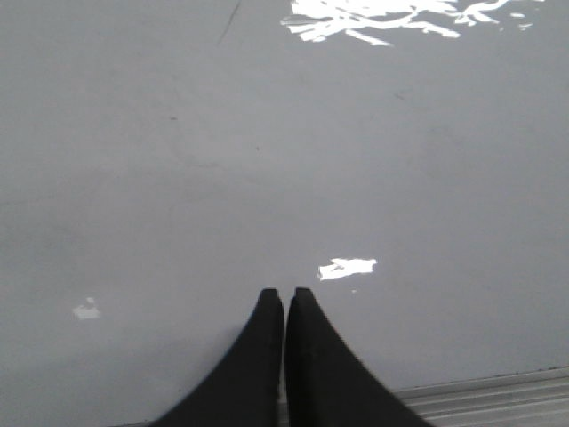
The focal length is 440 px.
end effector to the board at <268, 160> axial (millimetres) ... 47
